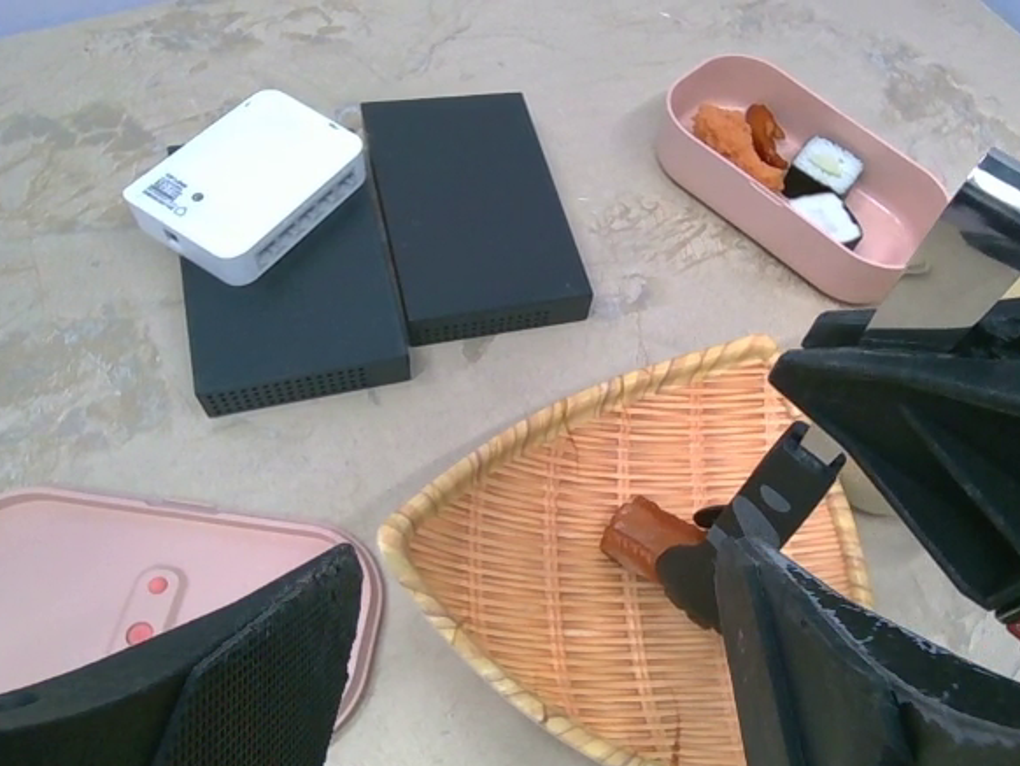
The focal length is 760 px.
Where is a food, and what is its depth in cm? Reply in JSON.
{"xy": [824, 211], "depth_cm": 46.1}
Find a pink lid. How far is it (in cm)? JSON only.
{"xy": [62, 574], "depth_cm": 31.8}
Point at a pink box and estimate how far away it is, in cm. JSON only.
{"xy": [898, 200], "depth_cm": 49.3}
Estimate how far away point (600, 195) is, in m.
0.475
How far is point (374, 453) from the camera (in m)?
0.373
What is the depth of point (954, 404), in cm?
16.4
